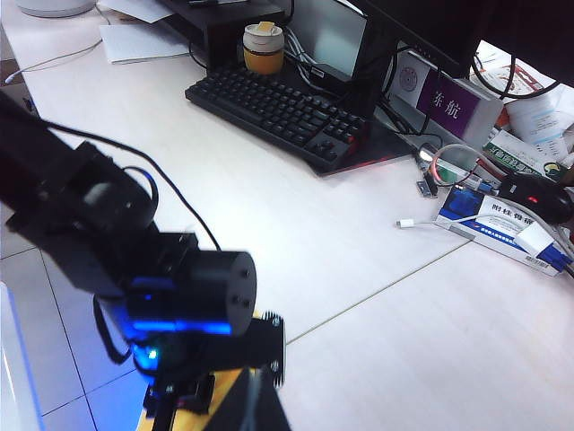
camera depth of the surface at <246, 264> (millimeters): 295
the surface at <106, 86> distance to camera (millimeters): 865
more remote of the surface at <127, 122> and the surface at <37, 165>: surface at <127, 122>
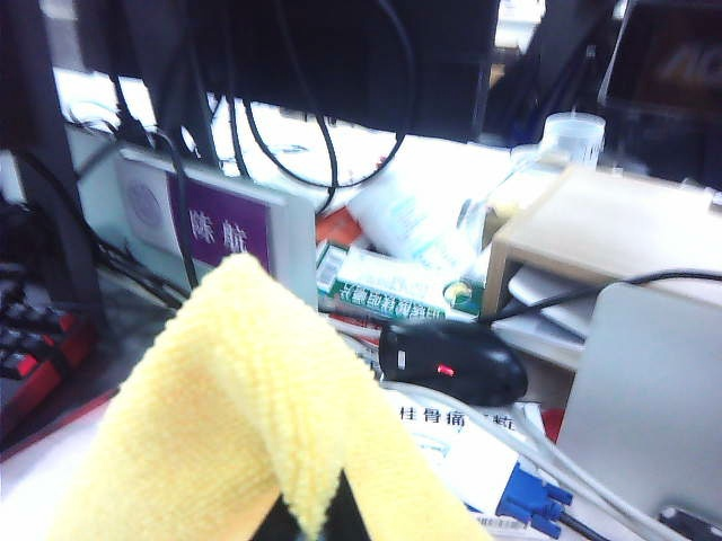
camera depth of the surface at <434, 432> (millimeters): 362
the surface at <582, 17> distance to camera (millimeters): 1348
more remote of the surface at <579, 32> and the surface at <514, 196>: surface at <579, 32>
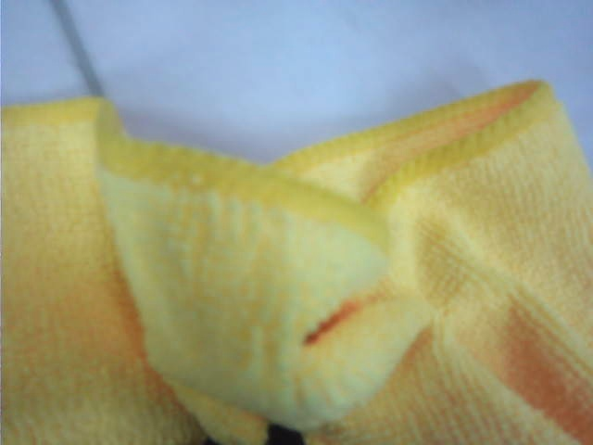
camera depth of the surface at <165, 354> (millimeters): 87
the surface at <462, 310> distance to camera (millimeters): 106
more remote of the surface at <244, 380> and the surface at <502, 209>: surface at <502, 209>
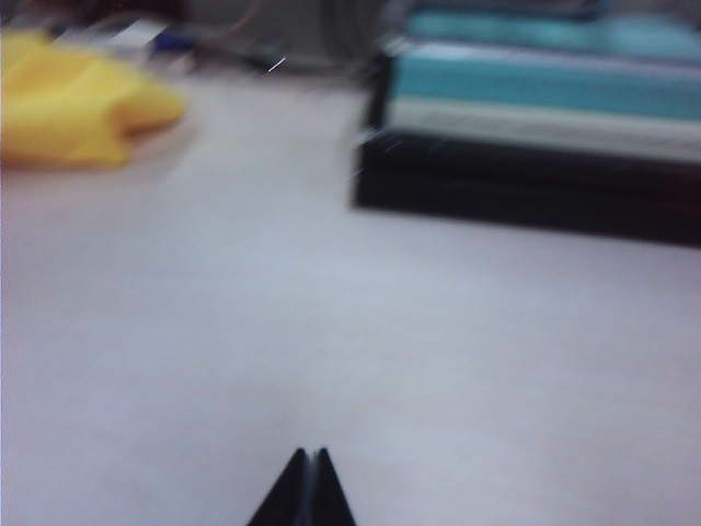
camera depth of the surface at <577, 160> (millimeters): 352
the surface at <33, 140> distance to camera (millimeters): 368
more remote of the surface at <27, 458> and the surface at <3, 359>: surface at <3, 359>
